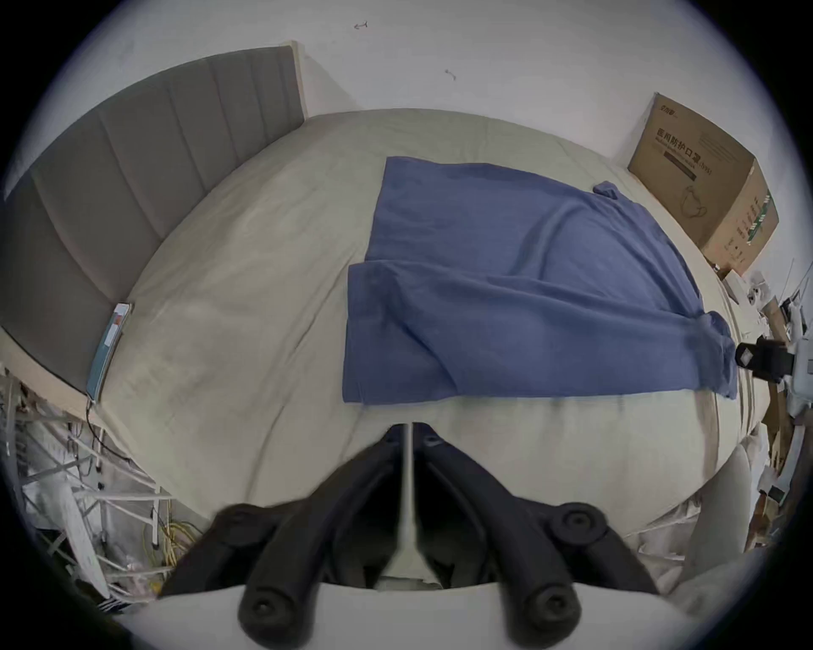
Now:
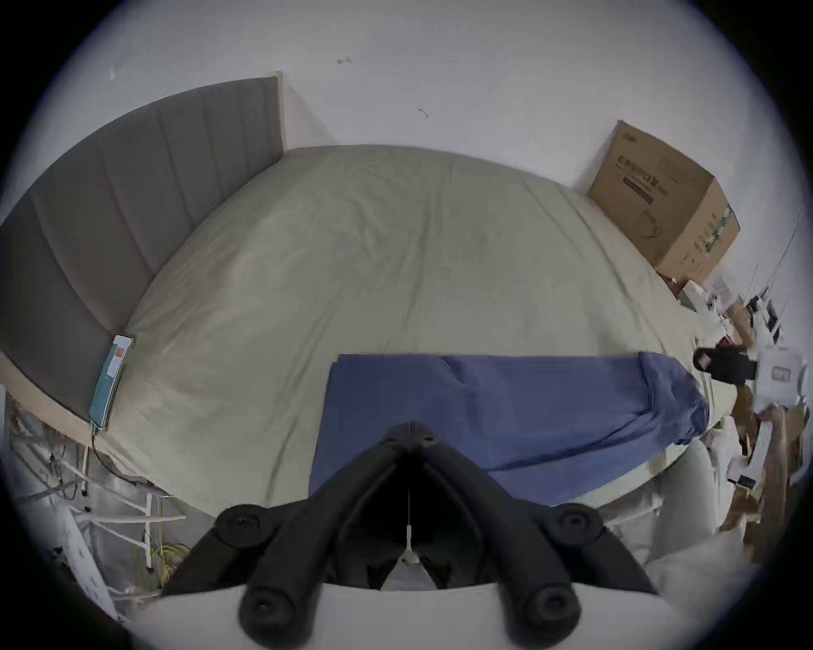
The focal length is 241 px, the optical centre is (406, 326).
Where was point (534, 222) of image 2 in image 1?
[578, 183]
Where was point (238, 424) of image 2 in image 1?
[222, 395]
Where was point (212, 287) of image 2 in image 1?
[215, 244]
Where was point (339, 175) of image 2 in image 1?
[362, 133]
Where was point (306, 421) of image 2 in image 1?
[302, 395]
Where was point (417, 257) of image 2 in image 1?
[451, 204]
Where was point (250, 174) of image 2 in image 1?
[267, 140]
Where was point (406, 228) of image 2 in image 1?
[437, 176]
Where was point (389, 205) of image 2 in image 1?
[417, 156]
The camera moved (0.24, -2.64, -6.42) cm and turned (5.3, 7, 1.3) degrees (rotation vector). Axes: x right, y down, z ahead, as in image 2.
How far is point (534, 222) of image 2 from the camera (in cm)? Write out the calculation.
Same point in image 1: (578, 183)
Lens distortion: too large to triangulate
Depth ≈ 53.2 cm
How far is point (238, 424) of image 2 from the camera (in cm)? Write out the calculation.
Same point in image 1: (222, 395)
Lens distortion: too large to triangulate
Depth ≈ 20.1 cm
